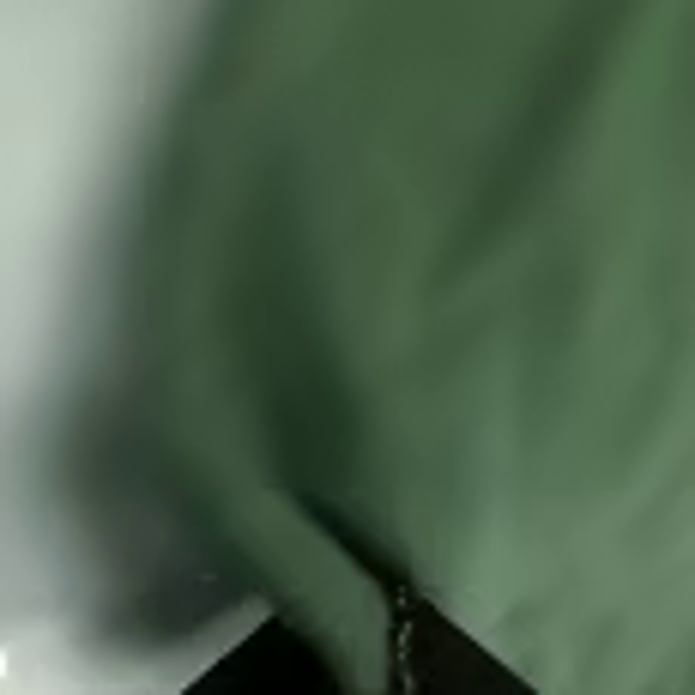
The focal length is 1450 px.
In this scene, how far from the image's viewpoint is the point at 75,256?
12.8 cm

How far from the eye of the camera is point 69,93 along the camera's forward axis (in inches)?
4.71

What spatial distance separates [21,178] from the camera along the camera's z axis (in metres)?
0.121

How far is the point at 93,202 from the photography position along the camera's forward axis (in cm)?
12.6

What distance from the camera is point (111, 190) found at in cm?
12.7

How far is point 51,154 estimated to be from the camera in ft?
0.398

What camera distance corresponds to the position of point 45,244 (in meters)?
0.126

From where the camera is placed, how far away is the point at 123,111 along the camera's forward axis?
0.407 feet
